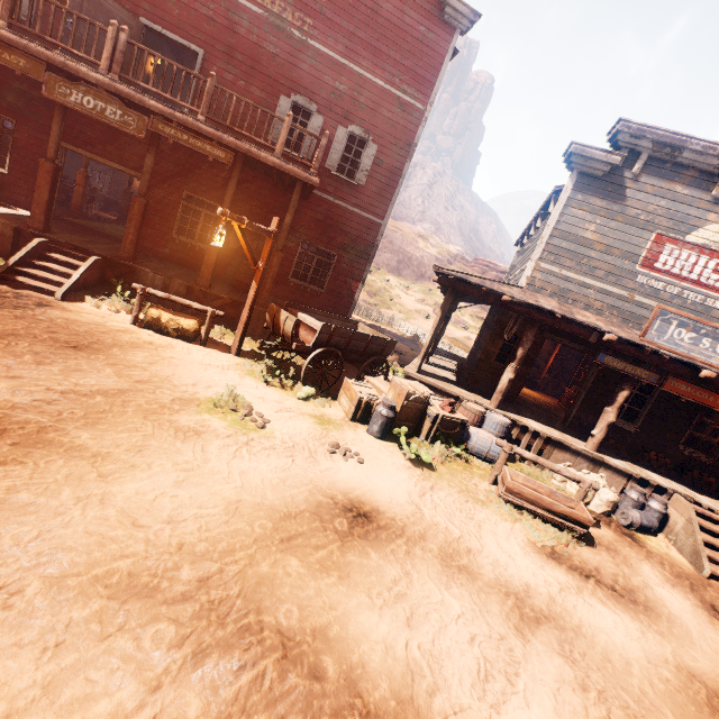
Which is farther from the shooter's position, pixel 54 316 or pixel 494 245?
pixel 494 245

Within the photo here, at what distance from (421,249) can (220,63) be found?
45402 mm

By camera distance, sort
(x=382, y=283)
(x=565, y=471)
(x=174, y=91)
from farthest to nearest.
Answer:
(x=382, y=283), (x=174, y=91), (x=565, y=471)

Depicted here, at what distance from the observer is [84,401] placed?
4.79 m

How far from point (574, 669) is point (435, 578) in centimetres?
154

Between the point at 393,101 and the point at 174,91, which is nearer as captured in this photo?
the point at 393,101

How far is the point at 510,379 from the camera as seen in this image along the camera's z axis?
9086mm

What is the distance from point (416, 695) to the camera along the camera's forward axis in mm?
2818

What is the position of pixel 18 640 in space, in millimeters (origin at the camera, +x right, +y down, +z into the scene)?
(-2115, 1746, 2230)

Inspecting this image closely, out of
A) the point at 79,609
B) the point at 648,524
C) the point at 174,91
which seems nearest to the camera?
the point at 79,609

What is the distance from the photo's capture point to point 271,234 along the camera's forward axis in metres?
8.05

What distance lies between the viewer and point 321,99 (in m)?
11.8

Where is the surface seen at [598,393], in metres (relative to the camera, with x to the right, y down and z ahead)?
(6.82, 0.98, 10.27)

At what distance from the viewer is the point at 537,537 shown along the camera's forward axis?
18.8 feet

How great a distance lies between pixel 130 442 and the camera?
4359 millimetres

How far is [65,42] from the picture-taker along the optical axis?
9289 millimetres

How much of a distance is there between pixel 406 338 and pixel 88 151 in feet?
67.4

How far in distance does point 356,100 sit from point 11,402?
12.7 m

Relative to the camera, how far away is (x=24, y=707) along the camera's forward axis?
1.97m

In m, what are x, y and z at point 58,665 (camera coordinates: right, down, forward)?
(-1.83, 1.86, 2.19)

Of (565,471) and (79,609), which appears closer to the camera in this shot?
(79,609)

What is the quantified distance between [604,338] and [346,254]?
8.77m

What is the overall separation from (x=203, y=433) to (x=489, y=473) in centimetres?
582
